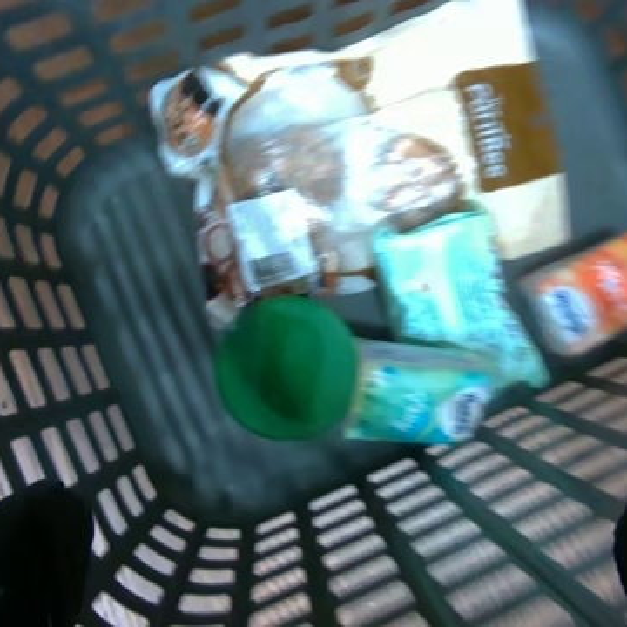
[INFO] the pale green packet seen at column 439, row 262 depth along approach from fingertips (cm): 23.2
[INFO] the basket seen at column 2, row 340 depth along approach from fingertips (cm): 13.1
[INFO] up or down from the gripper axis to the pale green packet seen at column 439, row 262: down
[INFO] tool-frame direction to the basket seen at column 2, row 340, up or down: down
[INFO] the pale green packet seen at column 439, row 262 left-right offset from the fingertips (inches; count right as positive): +2.1
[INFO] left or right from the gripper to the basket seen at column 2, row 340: left
